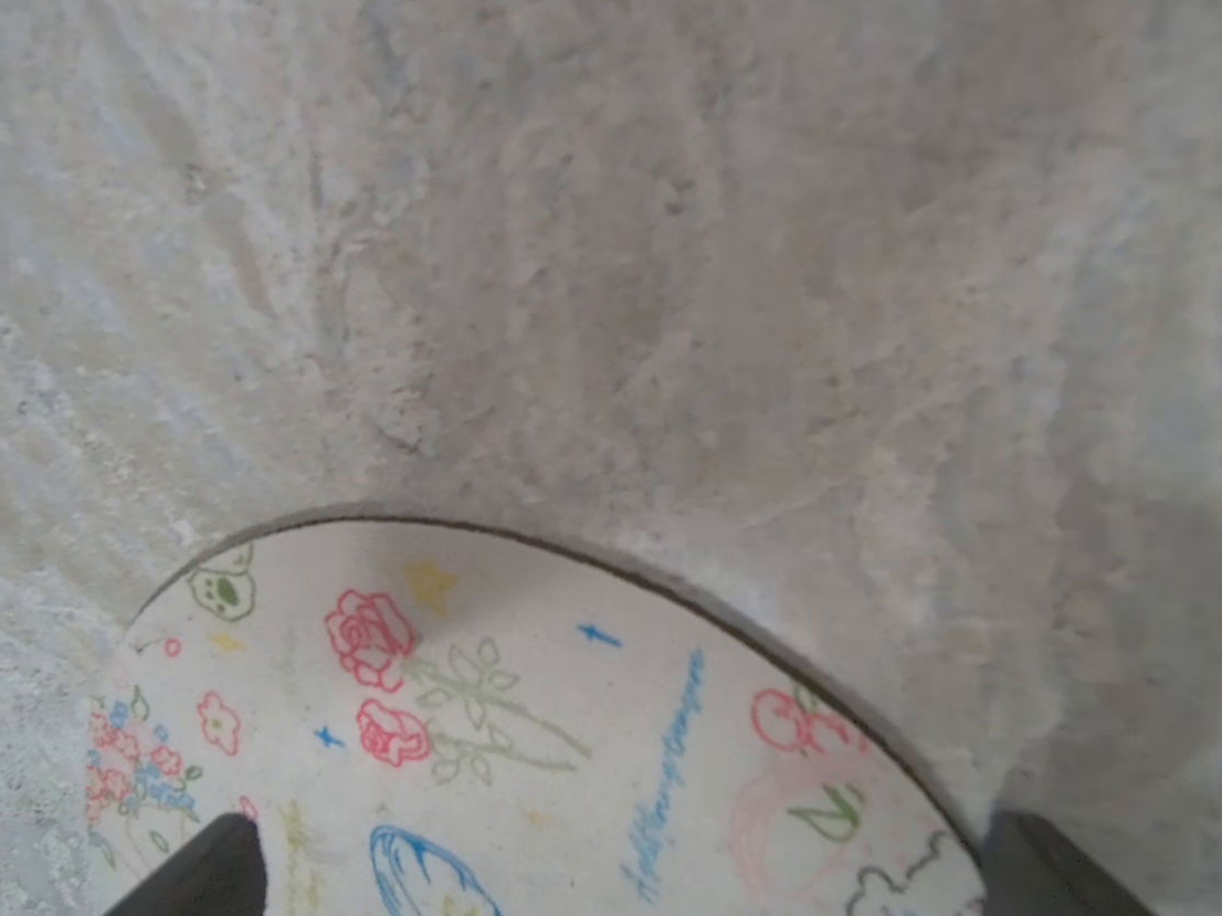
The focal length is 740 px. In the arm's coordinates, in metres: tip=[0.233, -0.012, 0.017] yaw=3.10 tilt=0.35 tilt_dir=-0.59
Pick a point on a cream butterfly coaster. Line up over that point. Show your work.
Cream butterfly coaster: at (532, 756)
Spot straight below the gripper: (648, 787)
Gap right in the image ≈ -0.018 m
Gap up in the image ≈ 0.001 m
Image right, in the arm's axes = (cos(yaw), sin(yaw)) = (cos(3.10), sin(3.10)) = (-0.999, 0.042)
Image up, in the arm's axes = (-sin(yaw), cos(yaw)) = (-0.042, -0.999)
Move = gap right × image right + gap up × image up = -0.018 × (-0.999, 0.042) + 0.001 × (-0.042, -0.999) = (0.018, -0.002) m
New position = tip + move = (0.233, -0.012) + (0.018, -0.002) = (0.251, -0.014) m
Distance to move = √(0.018² + (-0.002)²) = 0.018 m
Lined up before the move (within 0.02 m)? 0.018 < 0.02, so yes
